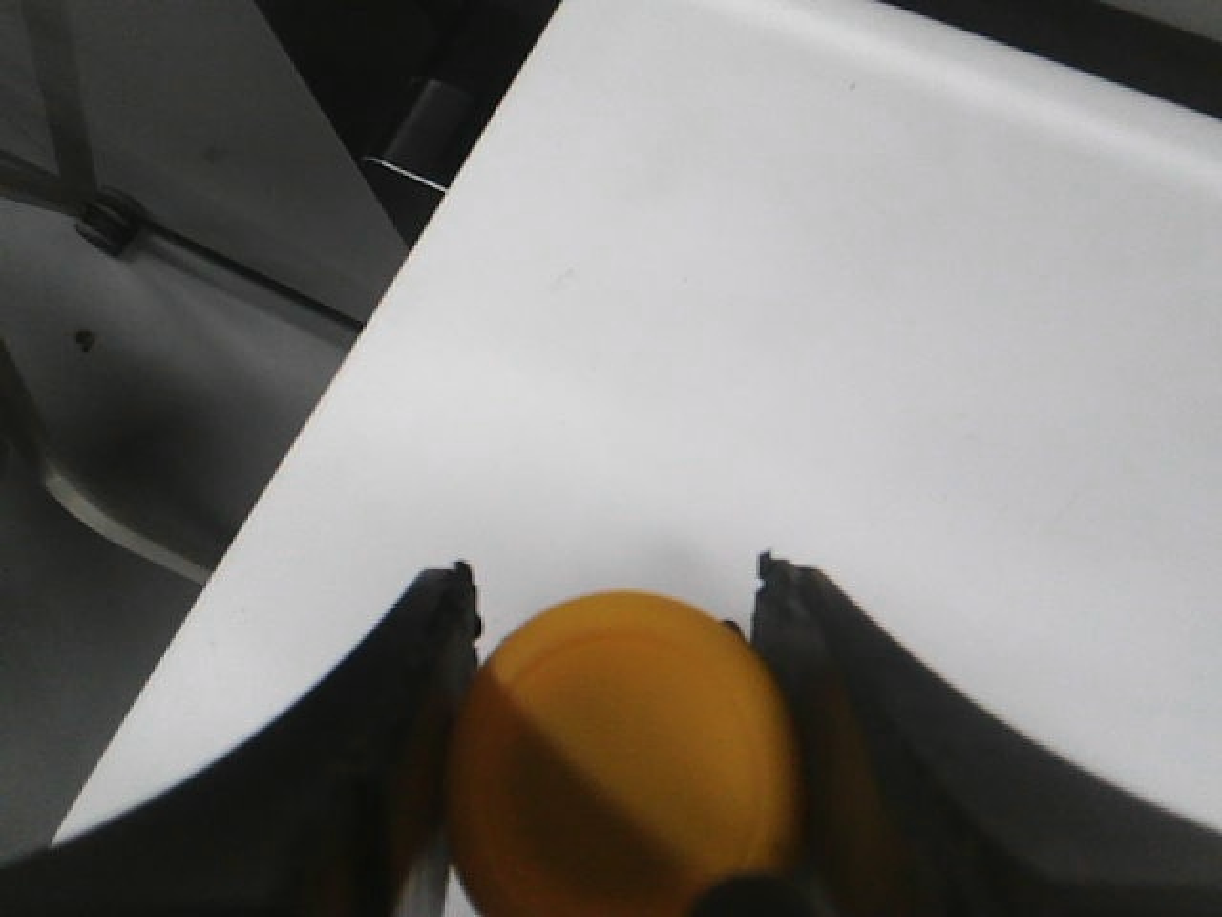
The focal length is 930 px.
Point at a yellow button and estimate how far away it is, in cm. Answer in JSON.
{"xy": [621, 774], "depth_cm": 9.7}
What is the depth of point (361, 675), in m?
0.093
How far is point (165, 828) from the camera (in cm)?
6.7
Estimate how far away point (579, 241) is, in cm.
20.0
